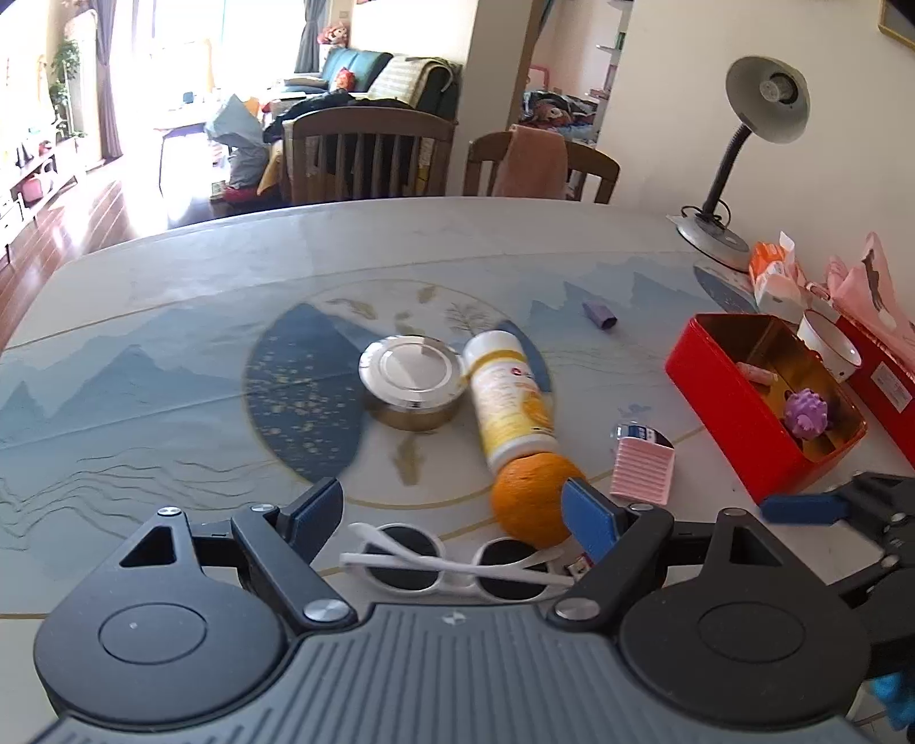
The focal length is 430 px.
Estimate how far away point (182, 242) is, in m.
0.424
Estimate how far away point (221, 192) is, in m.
2.062
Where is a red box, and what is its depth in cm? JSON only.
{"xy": [735, 409], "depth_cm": 29.8}
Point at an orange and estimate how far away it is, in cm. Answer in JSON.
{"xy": [529, 484], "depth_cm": 21.4}
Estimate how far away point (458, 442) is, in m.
0.286
